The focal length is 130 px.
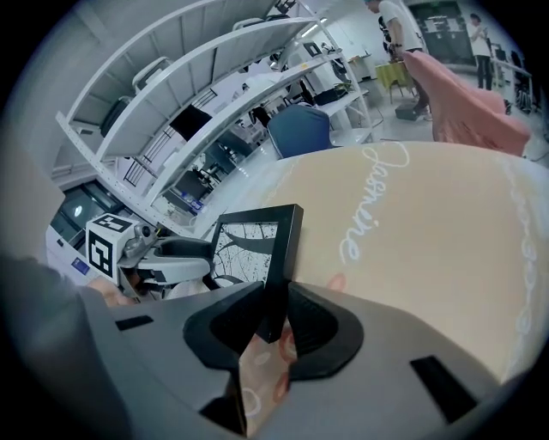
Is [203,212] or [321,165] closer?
[321,165]

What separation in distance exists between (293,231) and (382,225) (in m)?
0.080

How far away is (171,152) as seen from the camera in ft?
15.934

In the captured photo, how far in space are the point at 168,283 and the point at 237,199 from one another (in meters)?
0.251

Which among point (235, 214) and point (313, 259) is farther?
point (235, 214)

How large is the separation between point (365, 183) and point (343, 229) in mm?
63

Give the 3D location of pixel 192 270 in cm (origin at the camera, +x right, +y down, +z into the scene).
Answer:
(-11.3, 7.0, 15.0)

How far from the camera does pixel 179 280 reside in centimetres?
14.5

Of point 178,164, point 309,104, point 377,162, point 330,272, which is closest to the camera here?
point 330,272

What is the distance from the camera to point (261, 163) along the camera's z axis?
88.9cm

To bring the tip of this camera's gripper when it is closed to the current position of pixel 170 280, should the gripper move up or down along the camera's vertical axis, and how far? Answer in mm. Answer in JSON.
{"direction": "down", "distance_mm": 33}

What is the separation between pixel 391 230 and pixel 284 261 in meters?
0.096

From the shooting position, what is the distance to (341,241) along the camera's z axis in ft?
0.372

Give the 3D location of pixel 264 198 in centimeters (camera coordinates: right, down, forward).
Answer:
(-2.2, -3.9, 25.0)

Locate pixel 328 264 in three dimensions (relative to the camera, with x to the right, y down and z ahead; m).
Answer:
(0.048, 0.042, 0.111)

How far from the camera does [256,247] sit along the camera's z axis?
0.412 ft

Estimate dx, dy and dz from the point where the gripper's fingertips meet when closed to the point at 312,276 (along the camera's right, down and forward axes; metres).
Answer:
(0.042, 0.001, 0.007)

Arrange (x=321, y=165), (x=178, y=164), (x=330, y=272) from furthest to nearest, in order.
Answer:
(x=178, y=164) > (x=321, y=165) > (x=330, y=272)

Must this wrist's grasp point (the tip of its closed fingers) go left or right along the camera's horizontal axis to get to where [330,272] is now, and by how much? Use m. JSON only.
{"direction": "right", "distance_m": 0.056}

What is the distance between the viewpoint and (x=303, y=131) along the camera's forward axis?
2.425ft

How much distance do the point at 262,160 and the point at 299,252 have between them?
921 mm

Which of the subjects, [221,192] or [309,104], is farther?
[309,104]

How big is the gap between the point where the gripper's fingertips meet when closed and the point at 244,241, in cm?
5.1

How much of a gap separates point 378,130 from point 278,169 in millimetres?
2073

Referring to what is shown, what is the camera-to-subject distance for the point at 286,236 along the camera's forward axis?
10.8 centimetres

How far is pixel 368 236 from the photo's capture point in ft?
0.325

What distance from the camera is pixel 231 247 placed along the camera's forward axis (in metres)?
0.149
